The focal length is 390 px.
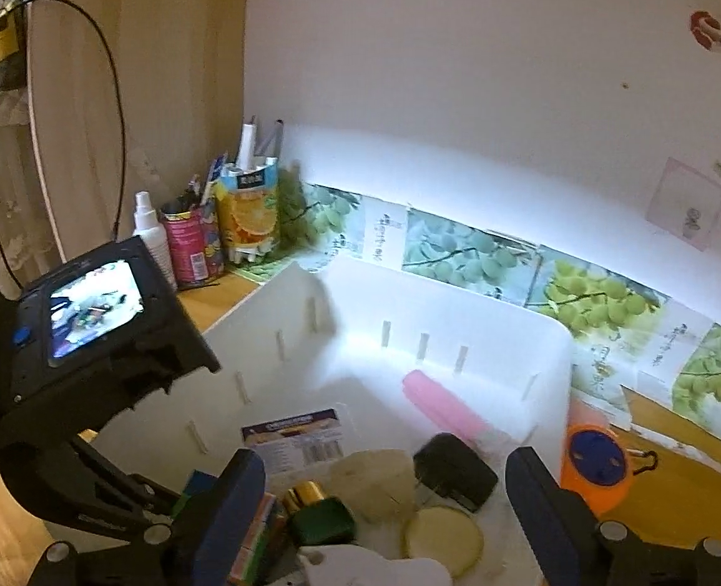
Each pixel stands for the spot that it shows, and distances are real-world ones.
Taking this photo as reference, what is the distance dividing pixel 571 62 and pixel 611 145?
8.7 cm

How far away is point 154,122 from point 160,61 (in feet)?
0.25

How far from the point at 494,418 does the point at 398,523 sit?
0.13m

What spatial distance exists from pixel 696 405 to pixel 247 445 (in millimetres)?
477

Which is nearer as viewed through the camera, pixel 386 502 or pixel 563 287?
pixel 386 502

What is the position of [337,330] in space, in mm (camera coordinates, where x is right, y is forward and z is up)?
(-24, 392, -38)

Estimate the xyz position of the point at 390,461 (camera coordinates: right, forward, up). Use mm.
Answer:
(18, 221, -104)

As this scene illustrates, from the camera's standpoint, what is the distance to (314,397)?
12.65 inches

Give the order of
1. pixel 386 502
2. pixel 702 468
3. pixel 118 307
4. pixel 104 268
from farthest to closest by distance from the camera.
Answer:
pixel 702 468 > pixel 386 502 > pixel 104 268 > pixel 118 307

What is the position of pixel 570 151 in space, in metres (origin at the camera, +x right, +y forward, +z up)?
(0.196, 0.314, 0.143)

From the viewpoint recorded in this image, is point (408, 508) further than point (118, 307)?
Yes

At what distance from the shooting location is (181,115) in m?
0.41

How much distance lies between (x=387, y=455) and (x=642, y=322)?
12.41 inches

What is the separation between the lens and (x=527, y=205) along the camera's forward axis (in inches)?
14.27

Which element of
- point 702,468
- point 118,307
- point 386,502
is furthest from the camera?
point 702,468

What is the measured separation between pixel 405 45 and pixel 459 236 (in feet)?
0.74

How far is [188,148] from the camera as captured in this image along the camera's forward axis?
443mm

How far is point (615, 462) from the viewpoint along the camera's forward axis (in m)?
0.23

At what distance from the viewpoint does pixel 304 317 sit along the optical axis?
0.38 meters

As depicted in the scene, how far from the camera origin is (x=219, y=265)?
48.2 centimetres

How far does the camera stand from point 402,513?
219mm

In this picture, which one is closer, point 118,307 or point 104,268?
point 118,307

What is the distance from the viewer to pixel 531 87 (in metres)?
0.31
